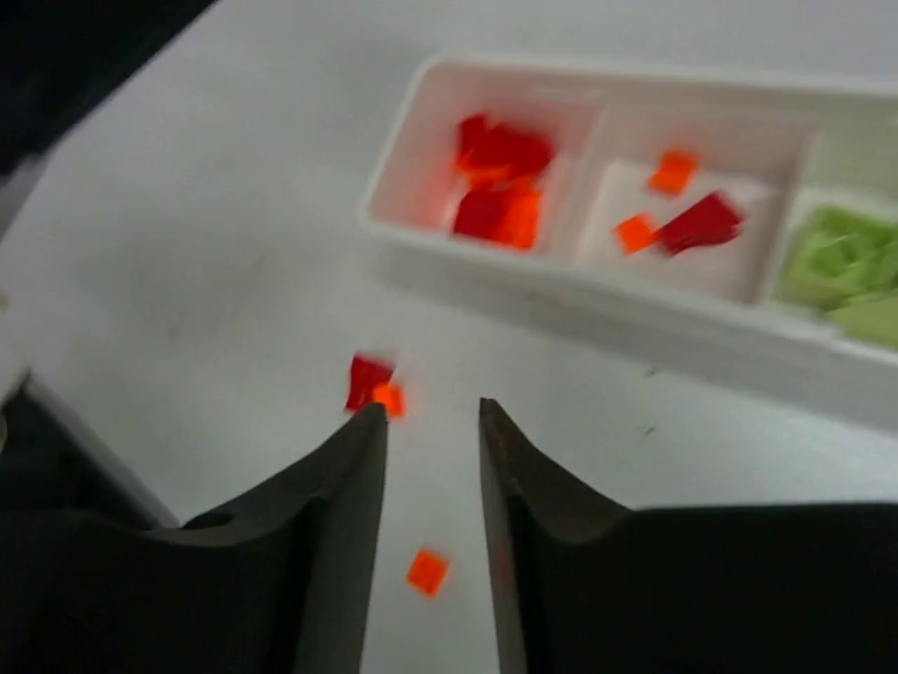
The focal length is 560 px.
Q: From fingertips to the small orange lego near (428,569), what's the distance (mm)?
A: 145
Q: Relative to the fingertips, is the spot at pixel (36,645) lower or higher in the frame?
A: Lower
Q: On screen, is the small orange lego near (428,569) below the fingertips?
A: Yes
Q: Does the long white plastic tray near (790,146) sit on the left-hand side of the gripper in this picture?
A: No
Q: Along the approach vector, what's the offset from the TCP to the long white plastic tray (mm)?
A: 135
